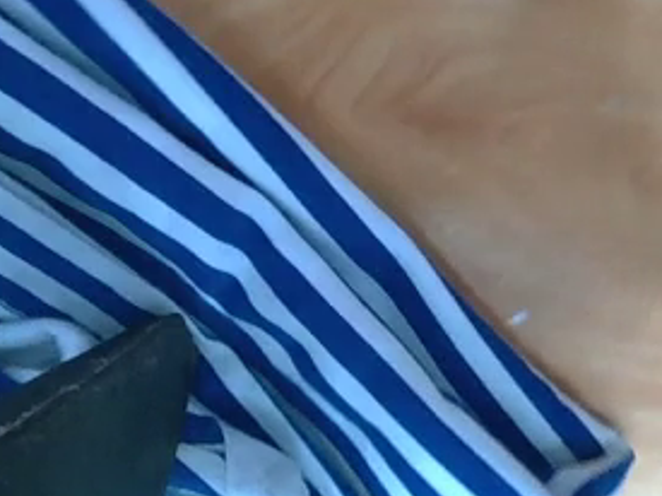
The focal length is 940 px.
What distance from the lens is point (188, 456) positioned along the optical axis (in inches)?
6.27

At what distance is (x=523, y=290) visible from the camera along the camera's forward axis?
16.0 centimetres

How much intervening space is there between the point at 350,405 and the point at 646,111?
67mm

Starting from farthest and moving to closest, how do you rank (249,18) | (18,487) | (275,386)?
(275,386)
(249,18)
(18,487)

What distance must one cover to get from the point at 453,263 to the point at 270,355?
0.033 metres

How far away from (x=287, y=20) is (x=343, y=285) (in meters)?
0.041

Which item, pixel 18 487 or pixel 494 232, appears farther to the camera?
pixel 494 232

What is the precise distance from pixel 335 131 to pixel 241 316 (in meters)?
0.032

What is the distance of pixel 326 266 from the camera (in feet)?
0.475

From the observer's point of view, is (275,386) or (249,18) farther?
(275,386)

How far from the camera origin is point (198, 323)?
5.91 inches

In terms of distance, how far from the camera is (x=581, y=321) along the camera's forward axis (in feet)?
0.537

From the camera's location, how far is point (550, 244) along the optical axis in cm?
15.5

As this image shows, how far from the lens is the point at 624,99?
0.464 feet

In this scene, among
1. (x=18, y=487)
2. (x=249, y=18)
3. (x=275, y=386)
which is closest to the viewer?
(x=18, y=487)

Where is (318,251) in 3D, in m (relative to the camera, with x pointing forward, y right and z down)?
(0.145, -0.002, 0.001)

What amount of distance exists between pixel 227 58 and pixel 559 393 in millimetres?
82

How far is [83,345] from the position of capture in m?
0.147

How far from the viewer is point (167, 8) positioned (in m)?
0.133

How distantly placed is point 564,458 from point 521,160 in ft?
0.184

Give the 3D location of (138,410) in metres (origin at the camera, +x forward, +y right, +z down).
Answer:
(0.135, -0.026, 0.023)

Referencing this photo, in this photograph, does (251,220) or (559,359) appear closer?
(251,220)

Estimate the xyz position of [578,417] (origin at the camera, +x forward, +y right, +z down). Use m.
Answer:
(0.164, 0.044, 0.030)
